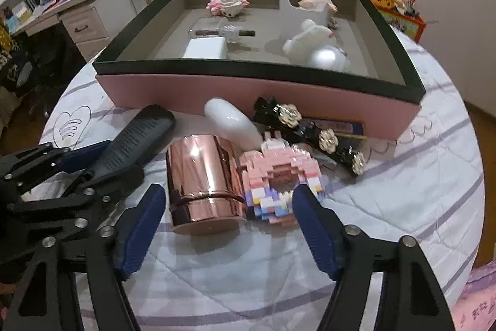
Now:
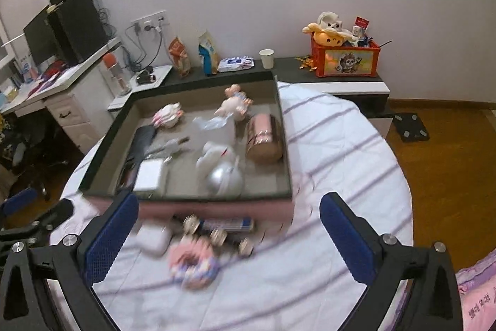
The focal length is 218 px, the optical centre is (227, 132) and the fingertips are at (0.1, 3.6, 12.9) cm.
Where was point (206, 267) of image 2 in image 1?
[315, 186]
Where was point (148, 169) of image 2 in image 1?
[203, 45]
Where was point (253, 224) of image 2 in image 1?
[362, 134]
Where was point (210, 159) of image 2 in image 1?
[313, 37]
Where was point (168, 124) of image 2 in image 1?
[230, 11]
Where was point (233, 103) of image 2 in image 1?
out of view
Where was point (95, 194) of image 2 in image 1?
[123, 70]
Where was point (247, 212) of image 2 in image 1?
[358, 114]
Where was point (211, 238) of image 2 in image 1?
[320, 139]
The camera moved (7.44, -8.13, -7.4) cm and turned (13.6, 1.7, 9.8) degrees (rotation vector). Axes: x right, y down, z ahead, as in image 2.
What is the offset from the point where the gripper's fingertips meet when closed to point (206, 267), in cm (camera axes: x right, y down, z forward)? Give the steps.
Same point in image 1: (315, 186)
Lens distortion: noticeable, but triangulation still works here
Corrected for the turn = (315, 186) rotated by (-13.6, -1.7, -9.8) degrees = (328, 227)
Disparity in x = 328 - 206 = 122 px
Pixels from centre = 328 - 227 = 101 px
Depth = (focal length * move right - pixels from centre * move ahead) / disparity = (218 * 7.44 - 101 * (-7.4)) / 122 = (1621.92 - (-747.4)) / 122 = 2369.32 / 122 = 19.4 cm
Right of the camera ≈ -2.2 cm
Down from the camera ≈ 14.0 cm
From the fingertips = (right, down, depth) - fingertips = (-2.2, 14.0, 19.4) - (0.1, 3.6, 12.9) = (-2.3, 10.4, 6.5) cm
Between the fingers? no
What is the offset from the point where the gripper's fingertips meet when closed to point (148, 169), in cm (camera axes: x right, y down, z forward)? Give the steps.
Same point in image 1: (203, 45)
Lens distortion: too large to triangulate
Depth ≈ 29.0 cm
Right of the camera ≈ -11.2 cm
Down from the camera ≈ 5.2 cm
From the fingertips = (right, down, depth) - fingertips = (-11.2, 5.2, 29.0) - (0.1, 3.6, 12.9) = (-11.3, 1.6, 16.1) cm
Between the fingers? no
